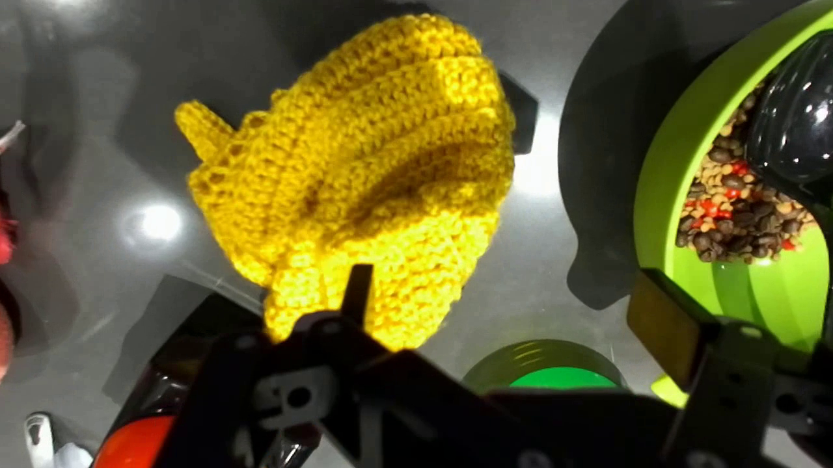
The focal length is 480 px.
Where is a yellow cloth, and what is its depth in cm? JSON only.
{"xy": [356, 176], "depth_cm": 21.0}
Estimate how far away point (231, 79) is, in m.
0.254
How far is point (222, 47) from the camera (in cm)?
24.9
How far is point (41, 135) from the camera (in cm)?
26.6
